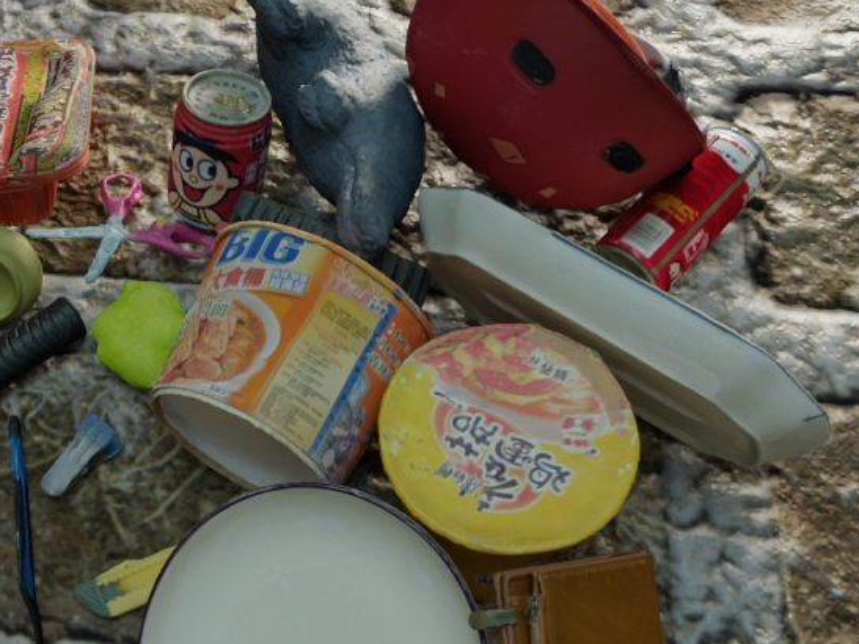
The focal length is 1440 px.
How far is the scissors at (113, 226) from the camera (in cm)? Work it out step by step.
Edge pixels: (25, 230), (214, 239)
True size across the line of sight ≈ 12.9 cm
Apparent size = √((214 - 25)² + (239 - 230)²) = 189 px
Distance from the camera = focal length × true size / apparent size = 1440 × 12.9 / 189 = 98.3 cm
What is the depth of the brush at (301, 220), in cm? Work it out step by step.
Edge pixels: (237, 202), (429, 290)
True size across the line of sight ≈ 13.8 cm
Apparent size = √((429 - 237)² + (290 - 202)²) = 211 px
Distance from the camera = focal length × true size / apparent size = 1440 × 13.8 / 211 = 94.2 cm
